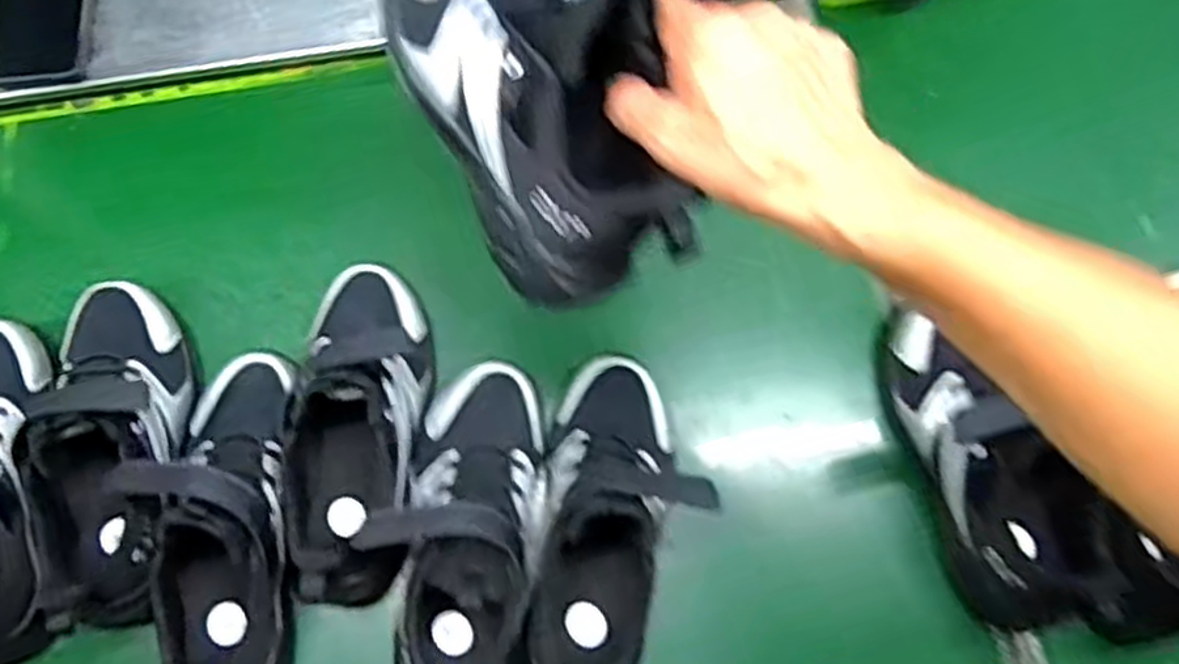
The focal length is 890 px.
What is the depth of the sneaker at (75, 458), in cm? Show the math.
Opposite edges: (137, 283), (65, 623)
Actual span across the view ≈ 22.7 cm
Span in the image = sqrt((137 - 65)^2 + (623 - 283)^2) = 348 px
Depth = focal length * actual span / span in the image = 890 * 22.7 / 348 = 58.1 cm
